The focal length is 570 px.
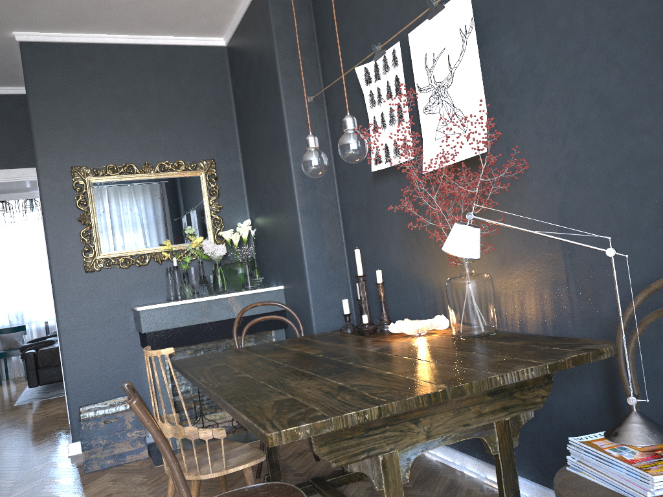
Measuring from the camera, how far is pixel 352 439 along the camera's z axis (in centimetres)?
152

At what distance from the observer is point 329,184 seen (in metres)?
3.74

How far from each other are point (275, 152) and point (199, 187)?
2.96 feet

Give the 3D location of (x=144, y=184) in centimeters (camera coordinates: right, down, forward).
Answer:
(-141, -55, 433)

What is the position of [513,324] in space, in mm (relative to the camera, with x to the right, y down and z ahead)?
(744, 274, 2352)

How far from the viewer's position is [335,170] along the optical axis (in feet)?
12.3

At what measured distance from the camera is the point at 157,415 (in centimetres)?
218

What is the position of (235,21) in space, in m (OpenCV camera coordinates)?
(-0.71, -1.77, 4.29)

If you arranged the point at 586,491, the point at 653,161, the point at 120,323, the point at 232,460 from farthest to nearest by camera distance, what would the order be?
the point at 120,323, the point at 232,460, the point at 653,161, the point at 586,491

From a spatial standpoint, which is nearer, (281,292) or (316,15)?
(316,15)

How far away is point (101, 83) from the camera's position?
168 inches

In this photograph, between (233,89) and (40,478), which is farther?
(233,89)

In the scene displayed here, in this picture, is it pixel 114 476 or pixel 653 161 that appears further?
pixel 114 476

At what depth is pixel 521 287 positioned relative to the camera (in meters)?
2.28

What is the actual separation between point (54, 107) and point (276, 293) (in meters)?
2.09

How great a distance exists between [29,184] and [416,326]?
15.0 ft

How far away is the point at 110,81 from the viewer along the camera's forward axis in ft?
14.1

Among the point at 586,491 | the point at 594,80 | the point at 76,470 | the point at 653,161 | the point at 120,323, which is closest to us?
the point at 586,491

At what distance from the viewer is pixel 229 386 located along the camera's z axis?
74.2 inches

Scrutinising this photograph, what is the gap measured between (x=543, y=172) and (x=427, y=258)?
0.89m

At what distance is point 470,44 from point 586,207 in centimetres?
79

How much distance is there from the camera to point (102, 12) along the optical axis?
3933 mm

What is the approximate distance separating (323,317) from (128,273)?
160 cm
